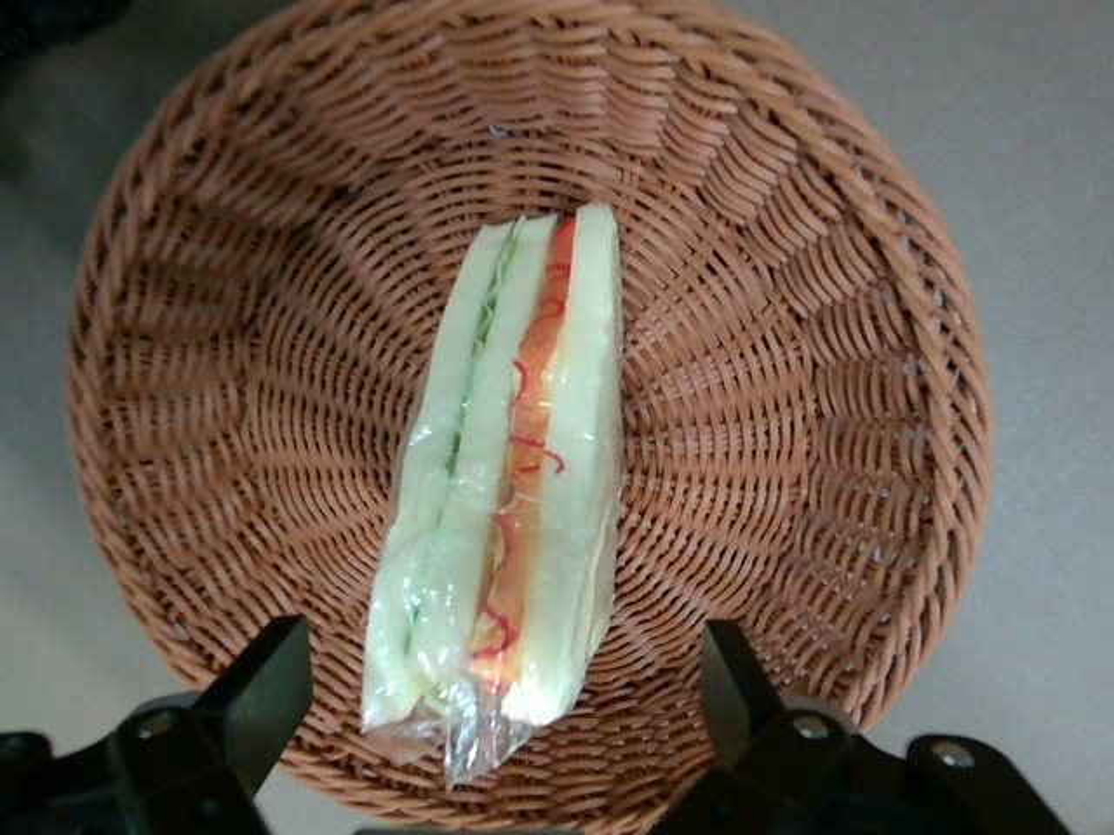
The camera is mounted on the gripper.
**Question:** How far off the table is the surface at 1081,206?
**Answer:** Roughly 0 cm

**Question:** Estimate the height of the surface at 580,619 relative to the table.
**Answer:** Roughly 12 cm

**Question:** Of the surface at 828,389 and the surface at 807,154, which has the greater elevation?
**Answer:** The surface at 807,154

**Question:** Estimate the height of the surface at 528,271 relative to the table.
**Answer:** Roughly 5 cm

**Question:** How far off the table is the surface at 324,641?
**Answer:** Roughly 2 cm

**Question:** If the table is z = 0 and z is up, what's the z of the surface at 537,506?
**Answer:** Roughly 11 cm

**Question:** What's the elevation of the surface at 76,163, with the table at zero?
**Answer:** Roughly 0 cm

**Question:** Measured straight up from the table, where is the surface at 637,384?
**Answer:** Roughly 2 cm

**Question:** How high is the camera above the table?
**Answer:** Roughly 25 cm

